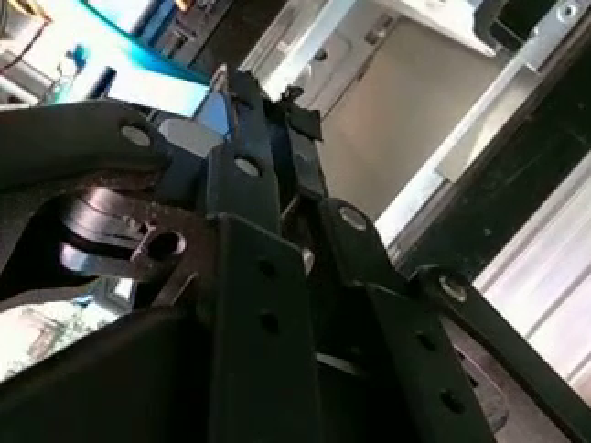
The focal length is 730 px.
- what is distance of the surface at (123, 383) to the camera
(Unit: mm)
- 75 mm
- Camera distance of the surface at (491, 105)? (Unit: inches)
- 6.8 in
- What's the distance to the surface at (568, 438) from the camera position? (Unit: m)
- 0.105 m
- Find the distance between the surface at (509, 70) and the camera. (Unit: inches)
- 6.7 in
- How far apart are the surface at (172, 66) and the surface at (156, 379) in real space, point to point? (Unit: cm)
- 8.2 cm
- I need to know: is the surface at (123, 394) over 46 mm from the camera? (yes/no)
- yes
